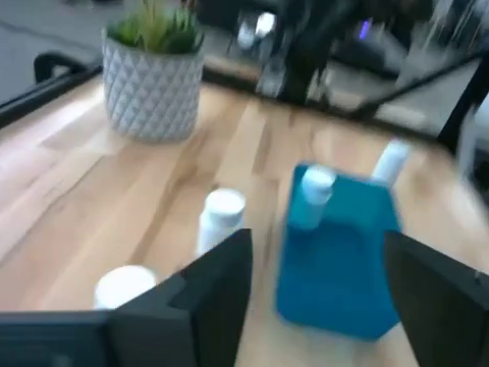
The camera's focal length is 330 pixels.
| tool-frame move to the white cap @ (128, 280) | left by 12.2 centimeters, then down by 8.4 centimeters, then forward by 9.5 centimeters |
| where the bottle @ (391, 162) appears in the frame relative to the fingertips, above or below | above |
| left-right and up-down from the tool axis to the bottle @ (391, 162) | right by 14.4 centimeters, then down by 8.0 centimeters |
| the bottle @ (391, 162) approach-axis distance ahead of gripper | 38.6 centimeters |
